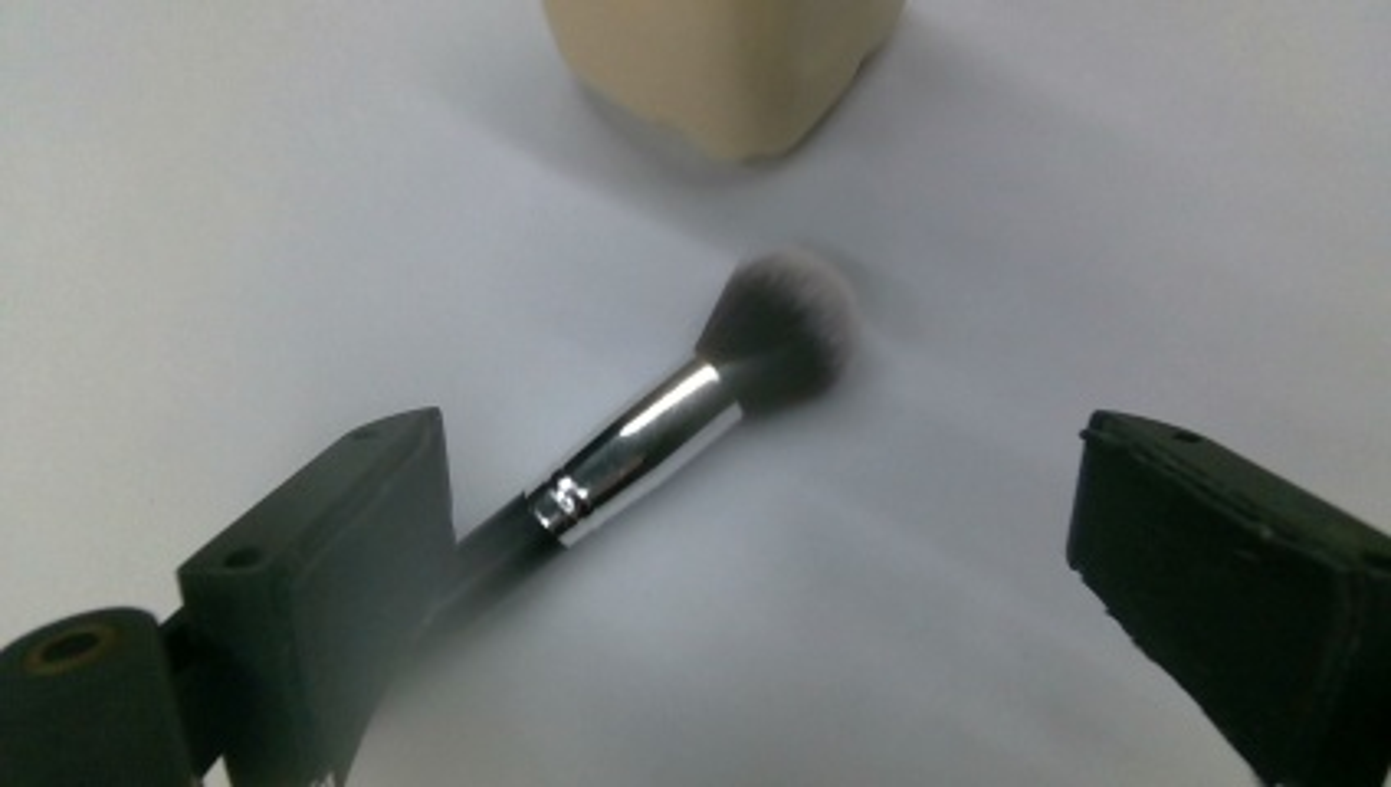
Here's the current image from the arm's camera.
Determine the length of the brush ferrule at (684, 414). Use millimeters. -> 51
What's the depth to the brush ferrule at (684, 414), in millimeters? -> 161
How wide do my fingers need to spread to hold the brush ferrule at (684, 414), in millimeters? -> 16
